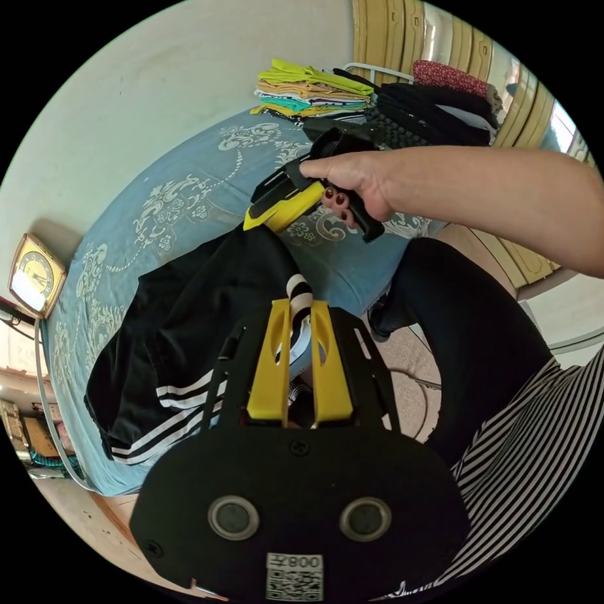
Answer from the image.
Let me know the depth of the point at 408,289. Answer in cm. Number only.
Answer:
35.9
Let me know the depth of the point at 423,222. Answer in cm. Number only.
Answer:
35.5
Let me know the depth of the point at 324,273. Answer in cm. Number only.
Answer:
32.5
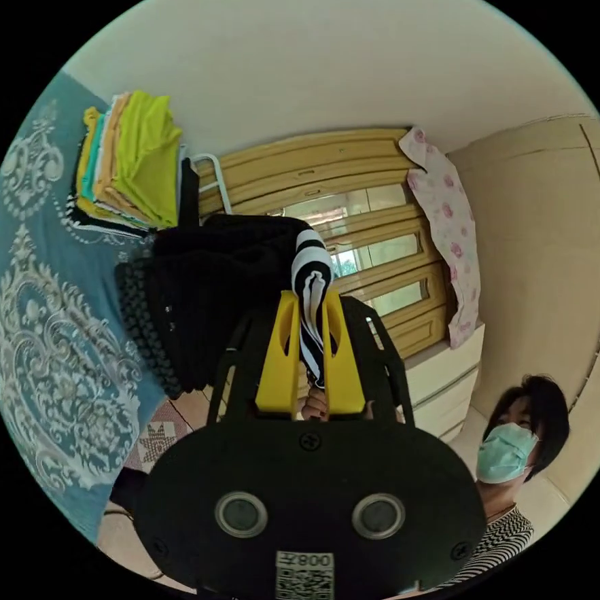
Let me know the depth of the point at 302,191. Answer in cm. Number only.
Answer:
111.6
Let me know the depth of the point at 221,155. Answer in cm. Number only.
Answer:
102.0
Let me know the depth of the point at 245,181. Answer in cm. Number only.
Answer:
106.4
